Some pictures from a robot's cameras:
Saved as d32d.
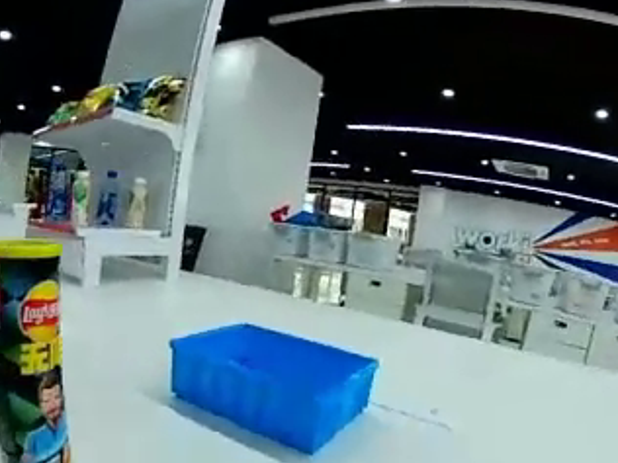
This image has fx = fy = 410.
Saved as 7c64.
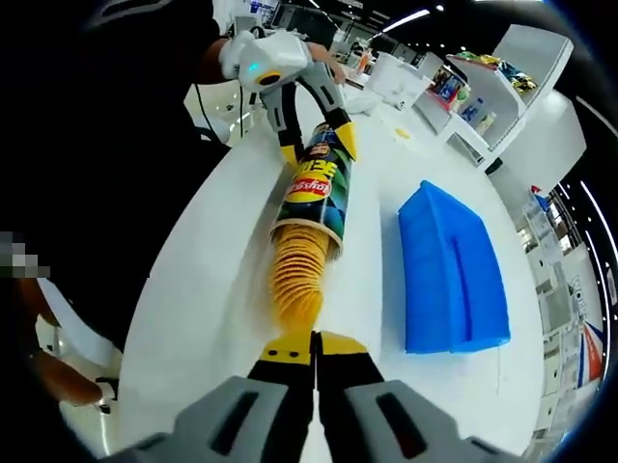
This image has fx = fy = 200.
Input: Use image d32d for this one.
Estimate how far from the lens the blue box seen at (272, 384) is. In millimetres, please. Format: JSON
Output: {"answer_mm": 412}
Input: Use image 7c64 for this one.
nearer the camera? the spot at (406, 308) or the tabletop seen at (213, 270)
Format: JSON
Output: {"answer": "tabletop seen at (213, 270)"}
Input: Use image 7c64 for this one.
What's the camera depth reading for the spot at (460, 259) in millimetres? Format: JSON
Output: {"answer_mm": 310}
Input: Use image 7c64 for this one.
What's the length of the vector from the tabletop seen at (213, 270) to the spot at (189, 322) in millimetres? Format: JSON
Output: {"answer_mm": 55}
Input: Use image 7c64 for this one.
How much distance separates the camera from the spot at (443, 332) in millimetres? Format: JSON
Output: {"answer_mm": 149}
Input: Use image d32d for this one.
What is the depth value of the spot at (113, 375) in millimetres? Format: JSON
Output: {"answer_mm": 515}
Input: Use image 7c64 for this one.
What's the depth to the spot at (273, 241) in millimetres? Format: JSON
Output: {"answer_mm": 179}
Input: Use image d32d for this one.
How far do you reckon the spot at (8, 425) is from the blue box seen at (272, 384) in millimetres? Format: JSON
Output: {"answer_mm": 268}
